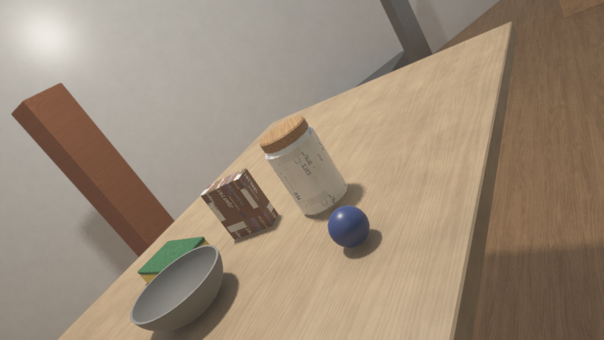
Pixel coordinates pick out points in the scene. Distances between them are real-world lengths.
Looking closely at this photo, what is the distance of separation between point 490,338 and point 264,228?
34.23 inches

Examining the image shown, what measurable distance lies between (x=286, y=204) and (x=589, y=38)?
8.227 ft

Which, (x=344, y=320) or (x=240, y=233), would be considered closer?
(x=344, y=320)

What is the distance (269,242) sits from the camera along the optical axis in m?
0.53

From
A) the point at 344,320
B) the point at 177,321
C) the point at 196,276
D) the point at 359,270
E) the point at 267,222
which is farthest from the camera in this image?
the point at 267,222

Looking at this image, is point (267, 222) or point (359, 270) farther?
point (267, 222)

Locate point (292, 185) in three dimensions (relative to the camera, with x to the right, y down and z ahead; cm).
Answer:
(-1.2, 1.9, 49.7)

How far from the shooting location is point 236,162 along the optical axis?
0.99m

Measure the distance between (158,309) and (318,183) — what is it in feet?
0.83

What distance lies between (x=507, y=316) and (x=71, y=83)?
2632 mm

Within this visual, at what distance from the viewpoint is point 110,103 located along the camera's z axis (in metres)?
2.61

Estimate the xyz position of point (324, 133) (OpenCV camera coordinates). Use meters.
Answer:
(0.045, -0.072, 0.793)

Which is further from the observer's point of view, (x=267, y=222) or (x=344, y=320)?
(x=267, y=222)

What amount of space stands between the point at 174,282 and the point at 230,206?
0.12m

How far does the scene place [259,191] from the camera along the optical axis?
22.28 inches

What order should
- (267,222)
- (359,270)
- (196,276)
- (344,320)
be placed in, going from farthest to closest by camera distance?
1. (267,222)
2. (196,276)
3. (359,270)
4. (344,320)

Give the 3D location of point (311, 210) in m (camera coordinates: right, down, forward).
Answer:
(0.012, 0.052, 0.510)

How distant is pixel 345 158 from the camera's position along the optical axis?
625 mm

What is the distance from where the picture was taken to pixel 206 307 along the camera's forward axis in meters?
0.46

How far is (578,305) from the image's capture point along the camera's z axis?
41.14 inches

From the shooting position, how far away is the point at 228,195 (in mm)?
554

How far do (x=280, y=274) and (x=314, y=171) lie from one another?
0.421 feet

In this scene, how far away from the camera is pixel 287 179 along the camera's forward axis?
1.623 feet
